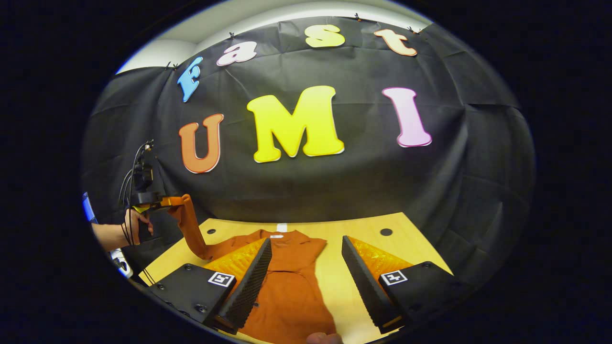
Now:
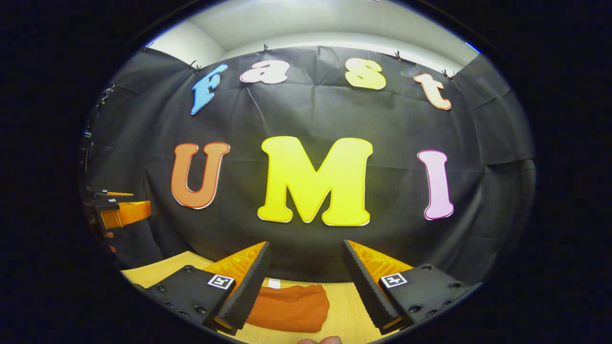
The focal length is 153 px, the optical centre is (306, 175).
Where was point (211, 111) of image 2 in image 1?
[200, 94]
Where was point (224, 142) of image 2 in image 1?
[218, 113]
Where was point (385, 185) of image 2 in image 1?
[352, 118]
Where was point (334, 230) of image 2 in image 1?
[316, 160]
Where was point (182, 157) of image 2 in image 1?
[186, 135]
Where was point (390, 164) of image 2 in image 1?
[355, 100]
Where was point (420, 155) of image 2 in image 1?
[385, 91]
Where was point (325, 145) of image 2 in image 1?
[295, 95]
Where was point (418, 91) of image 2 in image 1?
[379, 42]
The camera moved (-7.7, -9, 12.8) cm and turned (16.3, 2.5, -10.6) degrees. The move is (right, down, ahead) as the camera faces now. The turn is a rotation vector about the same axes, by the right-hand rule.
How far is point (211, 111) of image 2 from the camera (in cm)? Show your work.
In image 1: (200, 94)
Lens distortion: too large to triangulate
Depth by eye: about 54.2 cm
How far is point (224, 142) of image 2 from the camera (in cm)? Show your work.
In image 1: (218, 113)
Lens distortion: too large to triangulate
Depth by eye: about 51.3 cm
